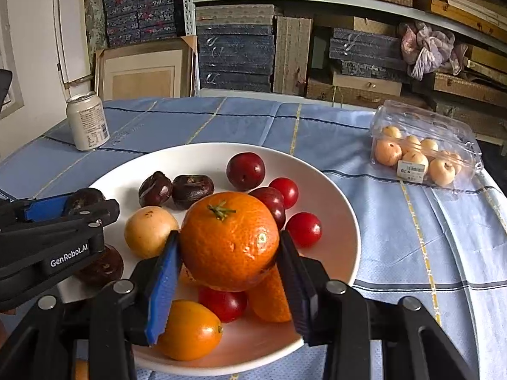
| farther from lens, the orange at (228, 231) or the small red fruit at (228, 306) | The small red fruit |
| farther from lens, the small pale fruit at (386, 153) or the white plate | The small pale fruit |
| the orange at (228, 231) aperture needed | 4 cm |
